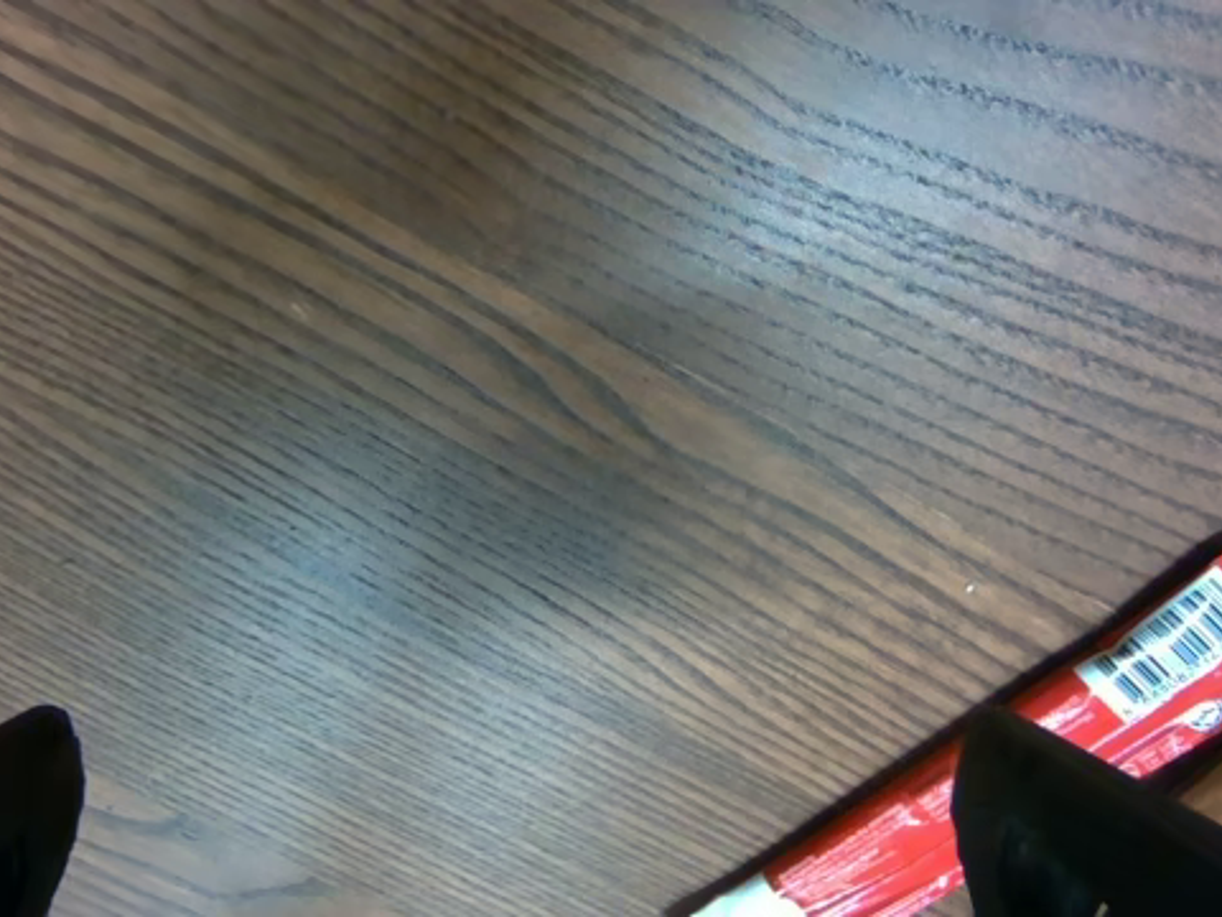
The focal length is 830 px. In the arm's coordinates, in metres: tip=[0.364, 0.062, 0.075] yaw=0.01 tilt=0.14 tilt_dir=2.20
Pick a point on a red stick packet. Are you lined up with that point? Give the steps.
Red stick packet: at (1210, 658)
Going straight down, the gripper lands at: (532, 490)
Error right in the image: about 0.137 m
Error up in the image: about -0.026 m
Image right, in the arm's axes = (cos(yaw), sin(yaw)) = (cos(0.01), sin(0.01)) = (1.000, 0.010)
Image up, in the arm's axes = (-sin(yaw), cos(yaw)) = (-0.010, 1.000)
Move = error right * image right + error up * image up = 0.137 * (1.000, 0.010) + (-0.026) * (-0.010, 1.000) = (0.137, -0.025) m
Target = tip + move = (0.364, 0.062) + (0.137, -0.025) = (0.501, 0.037) m
Length of the move = sqrt(0.137^2 + (-0.025)^2) = 0.139 m
Lined up (within 0.02 m)? 0.139 >= 0.02, so no
